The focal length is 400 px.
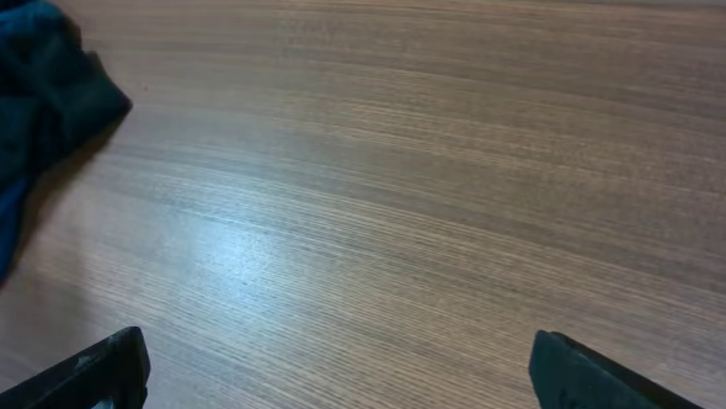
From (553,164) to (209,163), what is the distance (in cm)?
30.4

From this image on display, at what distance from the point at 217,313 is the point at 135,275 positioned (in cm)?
9.4

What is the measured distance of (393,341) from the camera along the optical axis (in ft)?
0.939

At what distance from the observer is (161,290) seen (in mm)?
339

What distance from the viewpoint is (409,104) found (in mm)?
361

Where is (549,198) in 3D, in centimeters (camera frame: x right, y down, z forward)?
(13.9, -0.4, 30.3)

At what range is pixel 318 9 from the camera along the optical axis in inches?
17.00

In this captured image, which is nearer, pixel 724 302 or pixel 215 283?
pixel 724 302

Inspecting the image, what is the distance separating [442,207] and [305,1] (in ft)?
0.945

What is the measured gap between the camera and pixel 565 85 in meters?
0.336

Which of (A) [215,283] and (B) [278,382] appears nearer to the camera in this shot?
(B) [278,382]

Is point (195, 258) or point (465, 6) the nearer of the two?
point (195, 258)

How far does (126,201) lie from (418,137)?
29.1cm

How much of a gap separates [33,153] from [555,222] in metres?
0.481

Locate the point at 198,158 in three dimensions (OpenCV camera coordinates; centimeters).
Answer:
(-16.2, -4.6, 38.7)

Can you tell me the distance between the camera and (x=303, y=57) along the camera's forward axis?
0.409m

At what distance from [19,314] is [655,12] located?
631 mm

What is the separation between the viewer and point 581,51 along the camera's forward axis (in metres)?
0.345

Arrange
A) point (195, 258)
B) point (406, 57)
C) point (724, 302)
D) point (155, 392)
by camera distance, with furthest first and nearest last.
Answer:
point (406, 57)
point (195, 258)
point (155, 392)
point (724, 302)

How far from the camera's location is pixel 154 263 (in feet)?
1.154

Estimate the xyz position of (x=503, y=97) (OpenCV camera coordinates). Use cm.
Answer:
(12.0, -9.1, 34.3)

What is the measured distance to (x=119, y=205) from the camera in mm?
385

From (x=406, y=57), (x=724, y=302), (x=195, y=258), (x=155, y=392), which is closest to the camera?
(x=724, y=302)
